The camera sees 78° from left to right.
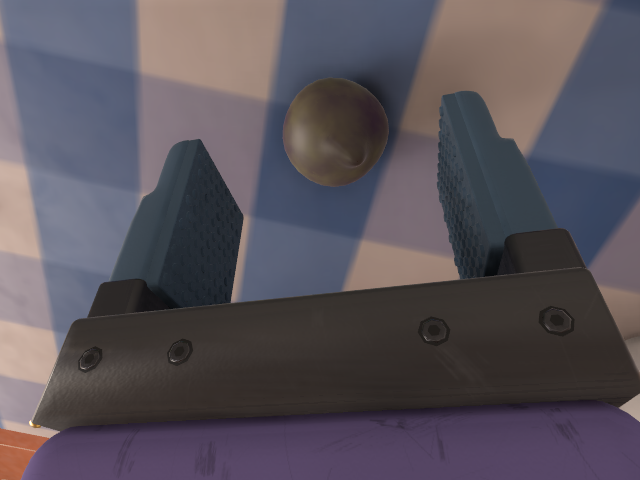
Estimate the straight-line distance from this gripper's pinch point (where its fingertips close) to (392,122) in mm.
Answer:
60

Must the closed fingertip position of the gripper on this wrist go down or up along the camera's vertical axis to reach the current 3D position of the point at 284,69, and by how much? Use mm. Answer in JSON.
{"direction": "up", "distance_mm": 47}

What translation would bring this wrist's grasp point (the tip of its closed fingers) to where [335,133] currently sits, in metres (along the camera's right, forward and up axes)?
(0.003, 0.013, 0.014)

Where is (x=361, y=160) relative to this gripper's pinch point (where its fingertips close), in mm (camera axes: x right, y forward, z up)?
(12, 11, 4)

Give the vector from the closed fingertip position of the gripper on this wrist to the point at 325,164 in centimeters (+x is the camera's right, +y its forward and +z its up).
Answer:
(0.0, 2.3, 0.4)

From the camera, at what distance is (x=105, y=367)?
0.231 ft

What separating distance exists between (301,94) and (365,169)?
38 millimetres

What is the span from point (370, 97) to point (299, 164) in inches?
1.47

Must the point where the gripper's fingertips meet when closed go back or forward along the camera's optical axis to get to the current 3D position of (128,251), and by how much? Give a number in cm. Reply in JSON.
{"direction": "back", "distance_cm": 3.3}

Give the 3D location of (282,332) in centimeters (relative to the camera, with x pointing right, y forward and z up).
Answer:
(-0.6, 6.7, -1.6)

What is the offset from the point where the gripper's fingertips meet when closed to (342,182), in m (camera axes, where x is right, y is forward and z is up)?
(0.007, 0.034, -0.001)

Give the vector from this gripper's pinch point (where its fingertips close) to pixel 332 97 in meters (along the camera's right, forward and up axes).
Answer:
(0.002, 0.014, 0.027)

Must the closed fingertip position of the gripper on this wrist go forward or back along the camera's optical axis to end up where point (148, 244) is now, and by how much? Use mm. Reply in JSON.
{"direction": "back", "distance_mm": 34}

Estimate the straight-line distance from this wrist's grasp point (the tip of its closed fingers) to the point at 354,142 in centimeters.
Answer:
1.8

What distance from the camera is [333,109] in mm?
142

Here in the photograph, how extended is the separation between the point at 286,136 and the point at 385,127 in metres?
0.039

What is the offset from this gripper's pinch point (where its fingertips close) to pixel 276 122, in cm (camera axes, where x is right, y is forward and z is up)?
(-2.2, 4.9, 2.9)

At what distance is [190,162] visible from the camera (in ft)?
0.372

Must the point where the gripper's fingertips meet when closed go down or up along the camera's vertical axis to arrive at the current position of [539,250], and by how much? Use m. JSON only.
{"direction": "down", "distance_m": 0.026}

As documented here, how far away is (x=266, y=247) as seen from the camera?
213 millimetres
